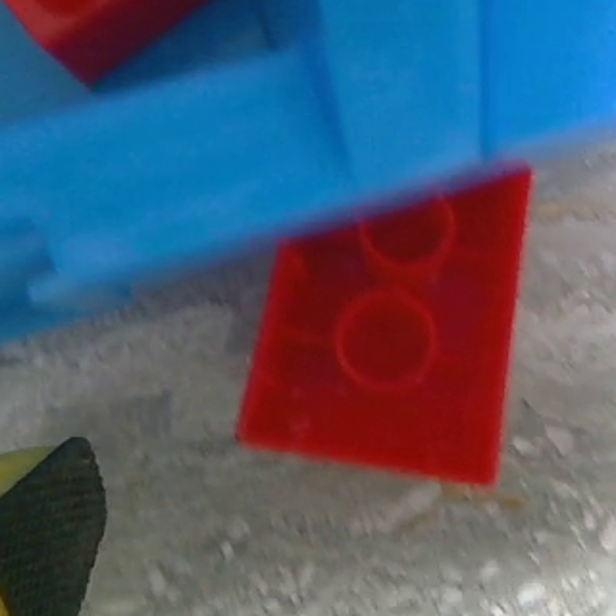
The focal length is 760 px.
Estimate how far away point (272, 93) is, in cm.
6.6
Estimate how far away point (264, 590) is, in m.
0.114
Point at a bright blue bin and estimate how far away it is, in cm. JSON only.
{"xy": [455, 12], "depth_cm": 5.5}
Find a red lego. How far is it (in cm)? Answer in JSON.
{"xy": [385, 330], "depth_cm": 9.8}
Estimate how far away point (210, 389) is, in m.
0.117
